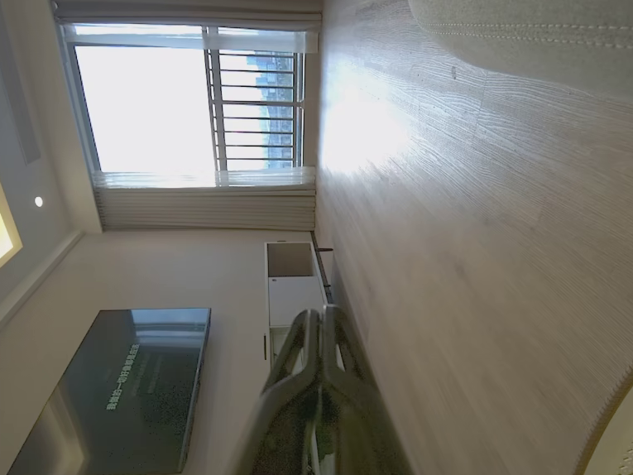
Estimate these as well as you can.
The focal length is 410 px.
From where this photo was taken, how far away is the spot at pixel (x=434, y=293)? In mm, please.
1222 mm
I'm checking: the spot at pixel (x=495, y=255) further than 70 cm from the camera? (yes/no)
yes
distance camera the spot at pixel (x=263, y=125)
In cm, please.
375.3 cm
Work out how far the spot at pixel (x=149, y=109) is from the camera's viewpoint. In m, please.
3.561 m
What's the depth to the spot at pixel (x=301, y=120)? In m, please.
3.706 m
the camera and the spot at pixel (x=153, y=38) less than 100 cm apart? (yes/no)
no
